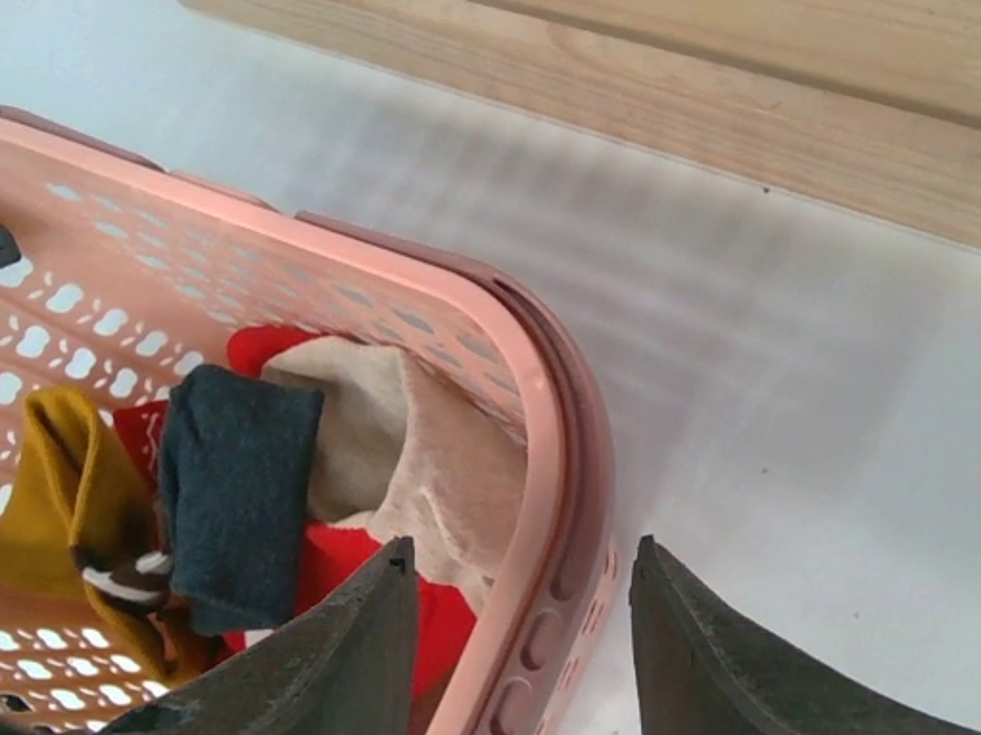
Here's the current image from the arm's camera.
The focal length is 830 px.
### If I exchange the positions of the dark grey sock at pixel (237, 480) and the beige sock at pixel (413, 450), which way does the beige sock at pixel (413, 450) travel in this photo, right or left?
Left.

### To tow the dark grey sock at pixel (237, 480) toward the nearer side edge of the picture, do you pull it right?
No.

### For a viewer looking at a mirror reflection of this photo, which item sits on the right-hand side, the yellow sock at pixel (68, 499) or the beige sock at pixel (413, 450)?
The yellow sock.

